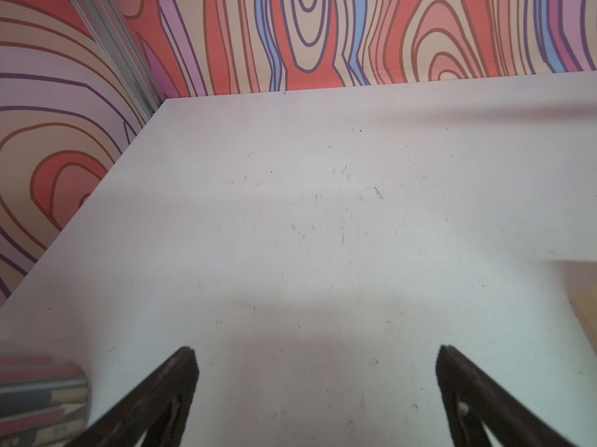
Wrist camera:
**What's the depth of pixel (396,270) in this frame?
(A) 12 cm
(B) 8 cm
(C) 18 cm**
(C) 18 cm

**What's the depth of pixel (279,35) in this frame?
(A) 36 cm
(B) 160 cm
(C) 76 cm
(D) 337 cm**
(A) 36 cm

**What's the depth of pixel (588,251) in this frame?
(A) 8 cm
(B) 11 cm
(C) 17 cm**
(C) 17 cm

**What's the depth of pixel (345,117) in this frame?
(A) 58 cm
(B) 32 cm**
(B) 32 cm

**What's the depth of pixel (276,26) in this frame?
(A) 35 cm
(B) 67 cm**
(A) 35 cm

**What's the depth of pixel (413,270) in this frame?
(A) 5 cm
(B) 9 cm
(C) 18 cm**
(C) 18 cm

